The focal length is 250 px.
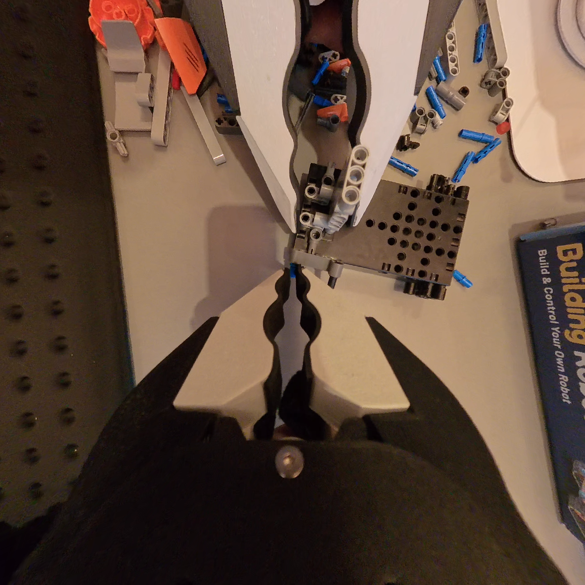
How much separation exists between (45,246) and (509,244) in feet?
1.032

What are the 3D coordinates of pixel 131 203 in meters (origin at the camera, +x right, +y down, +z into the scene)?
(-0.111, -0.061, 0.169)

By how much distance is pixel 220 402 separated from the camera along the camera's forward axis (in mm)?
64

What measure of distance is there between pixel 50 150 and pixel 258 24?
0.480 ft

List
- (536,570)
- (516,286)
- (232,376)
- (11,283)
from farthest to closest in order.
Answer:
(516,286) > (11,283) > (232,376) > (536,570)

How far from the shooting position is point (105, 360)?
154 mm

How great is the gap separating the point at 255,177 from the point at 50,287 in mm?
145

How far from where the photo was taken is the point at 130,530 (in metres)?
0.041

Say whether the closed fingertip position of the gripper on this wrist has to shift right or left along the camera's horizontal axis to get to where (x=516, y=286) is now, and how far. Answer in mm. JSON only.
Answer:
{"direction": "right", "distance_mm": 170}

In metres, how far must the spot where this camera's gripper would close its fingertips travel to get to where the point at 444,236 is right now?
0.098

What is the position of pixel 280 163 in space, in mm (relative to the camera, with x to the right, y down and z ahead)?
(-6, -61, 116)

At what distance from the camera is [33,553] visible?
146 millimetres

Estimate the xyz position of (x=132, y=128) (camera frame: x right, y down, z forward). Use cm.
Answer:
(-10.6, -10.9, 16.4)

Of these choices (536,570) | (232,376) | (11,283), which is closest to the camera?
(536,570)

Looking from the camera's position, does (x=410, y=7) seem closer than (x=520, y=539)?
No

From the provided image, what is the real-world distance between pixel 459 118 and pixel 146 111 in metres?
0.224

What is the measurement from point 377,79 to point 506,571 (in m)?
0.140

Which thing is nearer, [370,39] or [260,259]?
[370,39]

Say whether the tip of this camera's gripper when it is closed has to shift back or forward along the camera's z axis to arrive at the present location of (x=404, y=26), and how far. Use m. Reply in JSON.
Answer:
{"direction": "back", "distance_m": 0.065}

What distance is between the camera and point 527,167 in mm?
183

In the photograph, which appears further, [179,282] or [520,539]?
[179,282]

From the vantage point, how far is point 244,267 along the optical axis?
174 mm

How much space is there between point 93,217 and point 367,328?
17.7 cm

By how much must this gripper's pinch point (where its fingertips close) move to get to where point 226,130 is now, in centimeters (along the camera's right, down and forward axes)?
(-4.6, -9.6, 1.6)

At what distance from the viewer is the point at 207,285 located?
173 millimetres

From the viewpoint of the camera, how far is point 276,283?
115mm

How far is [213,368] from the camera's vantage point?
7.3 centimetres
